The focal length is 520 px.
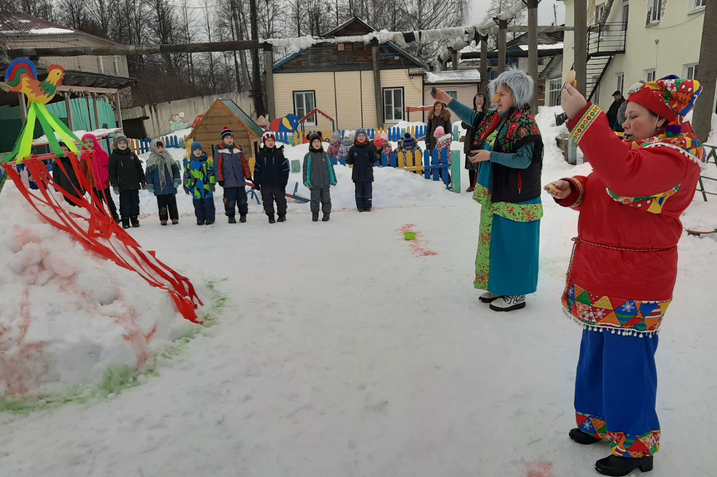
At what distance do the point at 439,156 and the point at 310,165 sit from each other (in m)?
3.08

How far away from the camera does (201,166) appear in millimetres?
8641

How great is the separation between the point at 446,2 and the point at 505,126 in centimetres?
4083

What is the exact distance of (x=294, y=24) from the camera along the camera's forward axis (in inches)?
1615

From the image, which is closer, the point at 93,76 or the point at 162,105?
the point at 93,76

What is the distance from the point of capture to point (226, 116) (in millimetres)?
11797

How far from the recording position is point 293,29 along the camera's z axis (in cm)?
4119

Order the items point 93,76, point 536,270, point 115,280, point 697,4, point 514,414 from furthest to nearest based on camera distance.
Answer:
1. point 93,76
2. point 697,4
3. point 536,270
4. point 115,280
5. point 514,414

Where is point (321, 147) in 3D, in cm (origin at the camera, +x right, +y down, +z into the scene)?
(-62, -154, 878)

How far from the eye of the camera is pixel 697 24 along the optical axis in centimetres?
1392

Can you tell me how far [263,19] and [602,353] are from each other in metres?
42.5

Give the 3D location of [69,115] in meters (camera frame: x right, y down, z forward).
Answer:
(-9.31, -3.97, 16.73)

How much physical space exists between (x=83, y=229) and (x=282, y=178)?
4984 millimetres

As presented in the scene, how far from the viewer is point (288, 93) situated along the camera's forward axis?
2361 cm

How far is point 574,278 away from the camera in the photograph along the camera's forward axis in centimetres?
242

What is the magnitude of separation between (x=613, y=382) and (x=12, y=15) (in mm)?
38469

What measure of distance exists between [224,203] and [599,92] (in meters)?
17.5

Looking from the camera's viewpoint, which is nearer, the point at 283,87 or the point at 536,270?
the point at 536,270

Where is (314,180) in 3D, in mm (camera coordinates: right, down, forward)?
(-735, -980, 8742)

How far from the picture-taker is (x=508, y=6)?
4003 centimetres

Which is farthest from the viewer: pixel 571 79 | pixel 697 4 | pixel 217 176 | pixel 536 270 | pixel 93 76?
pixel 93 76

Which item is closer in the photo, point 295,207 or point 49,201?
point 49,201

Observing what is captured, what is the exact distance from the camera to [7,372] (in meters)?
3.00
